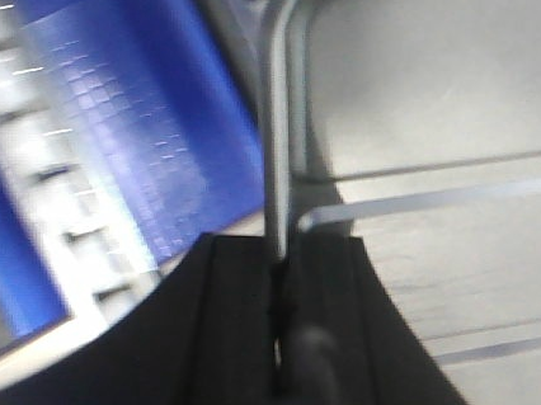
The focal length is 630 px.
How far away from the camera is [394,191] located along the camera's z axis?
0.140 m

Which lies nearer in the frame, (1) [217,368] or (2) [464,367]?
(1) [217,368]

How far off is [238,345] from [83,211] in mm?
244

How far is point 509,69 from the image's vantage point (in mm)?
134

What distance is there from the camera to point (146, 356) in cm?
7.7

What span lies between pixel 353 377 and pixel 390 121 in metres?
0.068

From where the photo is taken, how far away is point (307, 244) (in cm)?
10.8

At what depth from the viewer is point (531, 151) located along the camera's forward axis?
14.4 centimetres

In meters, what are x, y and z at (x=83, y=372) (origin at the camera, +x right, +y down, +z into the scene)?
(-0.021, 0.019, 0.073)

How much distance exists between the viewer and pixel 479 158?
0.143 meters

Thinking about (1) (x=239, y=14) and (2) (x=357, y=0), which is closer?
(2) (x=357, y=0)

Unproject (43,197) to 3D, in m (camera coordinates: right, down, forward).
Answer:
(-0.112, -0.003, 0.311)

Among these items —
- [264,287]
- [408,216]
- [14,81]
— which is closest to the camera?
[264,287]

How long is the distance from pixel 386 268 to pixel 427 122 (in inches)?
1.47

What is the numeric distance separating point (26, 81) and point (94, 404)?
0.907ft

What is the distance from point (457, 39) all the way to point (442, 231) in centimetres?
4.7

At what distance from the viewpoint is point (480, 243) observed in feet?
0.508

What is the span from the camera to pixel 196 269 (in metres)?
0.102

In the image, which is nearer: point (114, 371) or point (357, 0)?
point (114, 371)

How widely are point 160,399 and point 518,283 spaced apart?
4.70 inches

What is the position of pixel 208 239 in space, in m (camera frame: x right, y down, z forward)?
(-0.011, 0.006, 0.111)

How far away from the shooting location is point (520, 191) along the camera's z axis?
14.9 centimetres

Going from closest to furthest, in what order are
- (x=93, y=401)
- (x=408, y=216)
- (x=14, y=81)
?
(x=93, y=401)
(x=408, y=216)
(x=14, y=81)
